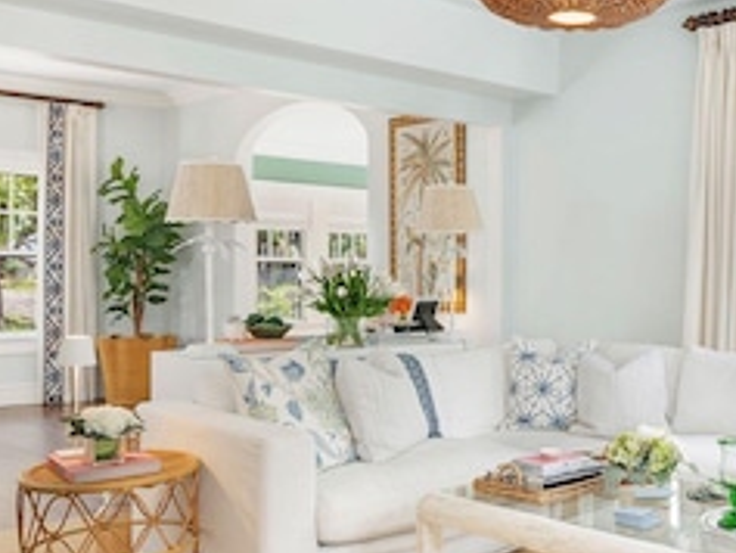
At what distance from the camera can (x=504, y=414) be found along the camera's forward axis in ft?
15.2

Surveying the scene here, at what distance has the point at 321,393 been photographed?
3973 mm

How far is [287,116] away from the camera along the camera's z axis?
884 cm

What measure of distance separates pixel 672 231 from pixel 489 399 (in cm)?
145

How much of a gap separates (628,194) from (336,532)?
278cm

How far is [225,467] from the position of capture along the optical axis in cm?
361

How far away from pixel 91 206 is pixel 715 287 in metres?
6.30

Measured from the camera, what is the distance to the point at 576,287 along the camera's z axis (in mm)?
5748

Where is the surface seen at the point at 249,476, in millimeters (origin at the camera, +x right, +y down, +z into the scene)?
(-361, 667, 3480)

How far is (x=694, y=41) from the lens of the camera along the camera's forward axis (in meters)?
4.99

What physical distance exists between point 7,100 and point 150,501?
239 inches

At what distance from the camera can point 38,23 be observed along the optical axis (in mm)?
4601

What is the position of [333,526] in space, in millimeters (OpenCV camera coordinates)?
(-93, 855, 3503)

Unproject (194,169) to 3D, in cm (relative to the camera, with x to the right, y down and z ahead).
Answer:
(-94, -62, 617)

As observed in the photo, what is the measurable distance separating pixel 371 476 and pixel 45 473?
1.04m

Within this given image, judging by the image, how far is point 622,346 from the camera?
4.64 m

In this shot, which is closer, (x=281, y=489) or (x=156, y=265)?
(x=281, y=489)

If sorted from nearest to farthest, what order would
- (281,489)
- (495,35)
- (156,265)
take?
(281,489) < (495,35) < (156,265)

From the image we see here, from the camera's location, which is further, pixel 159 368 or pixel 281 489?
pixel 159 368

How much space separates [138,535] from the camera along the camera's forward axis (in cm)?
422

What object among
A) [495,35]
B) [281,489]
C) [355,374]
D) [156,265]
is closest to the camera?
[281,489]

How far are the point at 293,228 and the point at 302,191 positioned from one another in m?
0.39
